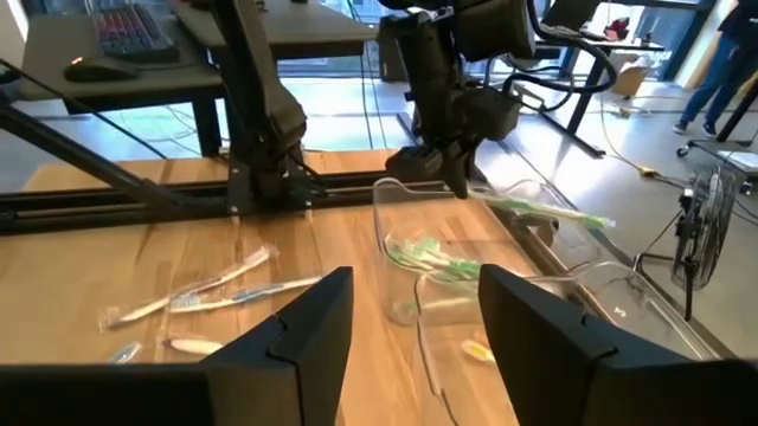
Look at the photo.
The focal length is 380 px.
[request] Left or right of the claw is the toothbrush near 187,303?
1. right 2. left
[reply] 2
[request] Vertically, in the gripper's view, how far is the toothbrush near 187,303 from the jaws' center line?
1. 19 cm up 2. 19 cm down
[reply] 2
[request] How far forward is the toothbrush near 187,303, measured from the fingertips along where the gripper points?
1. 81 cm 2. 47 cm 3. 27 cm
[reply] 3
